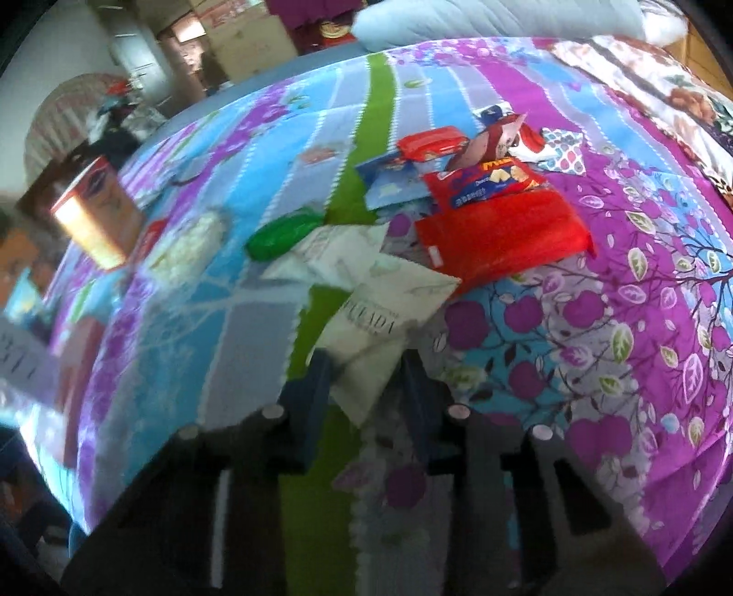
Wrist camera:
| the point at (377, 436) depth | 118 mm |
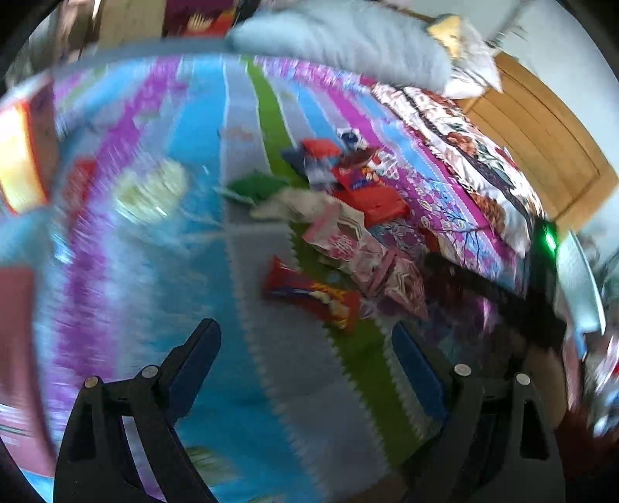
| the point at (437, 195) depth | 398 mm |
